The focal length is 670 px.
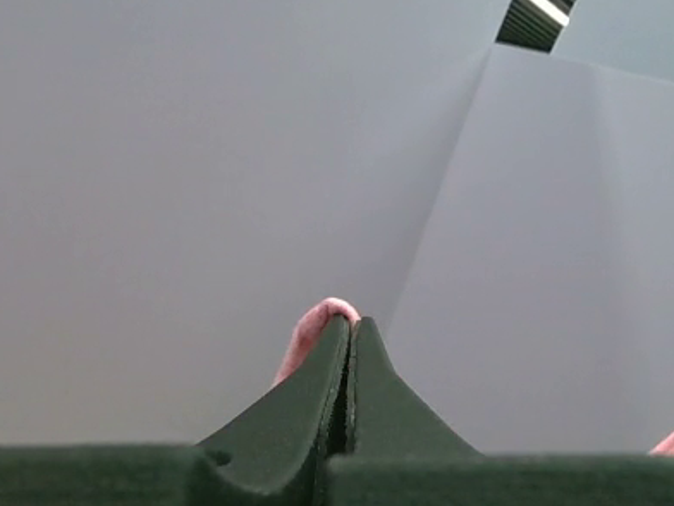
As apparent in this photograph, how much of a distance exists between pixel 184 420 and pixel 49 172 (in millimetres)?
432

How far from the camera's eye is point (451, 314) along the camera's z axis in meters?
1.10

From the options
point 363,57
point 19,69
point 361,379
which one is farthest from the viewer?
point 363,57

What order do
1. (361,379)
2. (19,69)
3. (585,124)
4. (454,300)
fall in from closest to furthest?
(361,379) → (19,69) → (585,124) → (454,300)

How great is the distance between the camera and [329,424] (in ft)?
0.28

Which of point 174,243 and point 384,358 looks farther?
point 174,243

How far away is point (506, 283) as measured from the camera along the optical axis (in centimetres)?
104.2

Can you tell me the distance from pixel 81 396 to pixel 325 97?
48.5 cm

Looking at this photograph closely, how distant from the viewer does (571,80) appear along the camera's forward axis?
1000 millimetres

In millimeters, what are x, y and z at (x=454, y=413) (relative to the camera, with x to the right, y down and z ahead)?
(190, 258, 1071)

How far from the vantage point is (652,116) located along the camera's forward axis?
3.005 feet

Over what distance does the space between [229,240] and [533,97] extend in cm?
52.6

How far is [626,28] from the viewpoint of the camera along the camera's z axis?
3.919 feet

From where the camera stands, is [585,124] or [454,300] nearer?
[585,124]

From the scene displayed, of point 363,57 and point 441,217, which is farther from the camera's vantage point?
point 441,217

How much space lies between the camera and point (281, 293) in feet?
3.24

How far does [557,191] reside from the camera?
1000 millimetres

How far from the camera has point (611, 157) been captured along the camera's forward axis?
0.95 metres

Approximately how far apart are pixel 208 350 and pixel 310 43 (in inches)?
17.08

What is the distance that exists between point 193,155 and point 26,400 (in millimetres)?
341

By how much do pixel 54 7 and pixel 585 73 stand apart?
729mm

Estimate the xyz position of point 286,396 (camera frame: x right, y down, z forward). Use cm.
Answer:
(-0.7, 2.1, 9.7)

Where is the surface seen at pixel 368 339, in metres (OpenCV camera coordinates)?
(0.006, 0.016, 0.126)
